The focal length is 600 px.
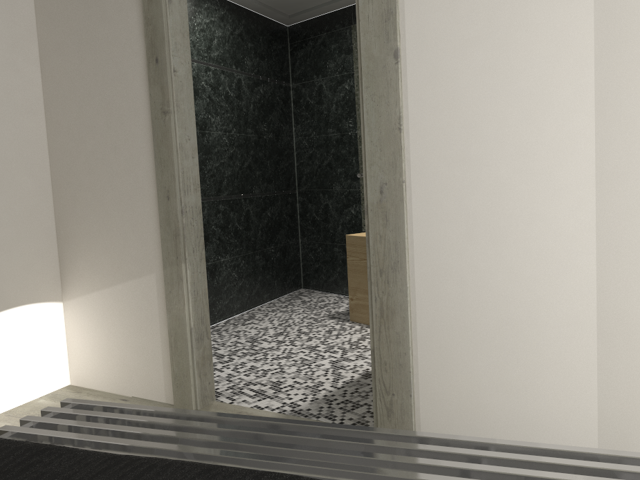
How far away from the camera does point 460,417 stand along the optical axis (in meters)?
2.53

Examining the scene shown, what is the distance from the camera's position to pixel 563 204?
2236mm

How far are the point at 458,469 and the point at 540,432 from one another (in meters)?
1.20

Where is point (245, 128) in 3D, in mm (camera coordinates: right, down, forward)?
(-675, -1035, 5764)

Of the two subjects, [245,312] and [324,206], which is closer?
[245,312]

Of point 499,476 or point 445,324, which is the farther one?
point 445,324

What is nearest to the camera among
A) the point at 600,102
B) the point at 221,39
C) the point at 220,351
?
the point at 600,102

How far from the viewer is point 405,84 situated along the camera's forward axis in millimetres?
2461

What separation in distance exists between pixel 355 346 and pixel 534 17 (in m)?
2.76

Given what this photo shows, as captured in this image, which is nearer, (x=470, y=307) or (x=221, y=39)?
(x=470, y=307)

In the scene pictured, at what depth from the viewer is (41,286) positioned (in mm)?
3877

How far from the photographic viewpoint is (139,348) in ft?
12.0

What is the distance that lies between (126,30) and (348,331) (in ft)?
8.57

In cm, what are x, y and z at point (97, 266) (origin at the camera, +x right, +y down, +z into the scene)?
(-127, 15, 377)

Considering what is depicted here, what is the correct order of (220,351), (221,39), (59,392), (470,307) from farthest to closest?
(221,39), (220,351), (59,392), (470,307)

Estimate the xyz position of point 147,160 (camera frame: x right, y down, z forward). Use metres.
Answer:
(-0.91, -0.43, 3.42)

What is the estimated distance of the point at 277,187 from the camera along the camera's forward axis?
6.27 metres

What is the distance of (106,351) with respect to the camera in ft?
12.5

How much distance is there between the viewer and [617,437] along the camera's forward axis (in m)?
2.24

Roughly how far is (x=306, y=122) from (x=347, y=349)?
2.90m

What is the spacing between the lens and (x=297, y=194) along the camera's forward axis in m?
6.64

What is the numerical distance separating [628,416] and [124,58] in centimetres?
303

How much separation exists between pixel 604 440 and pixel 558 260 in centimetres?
74
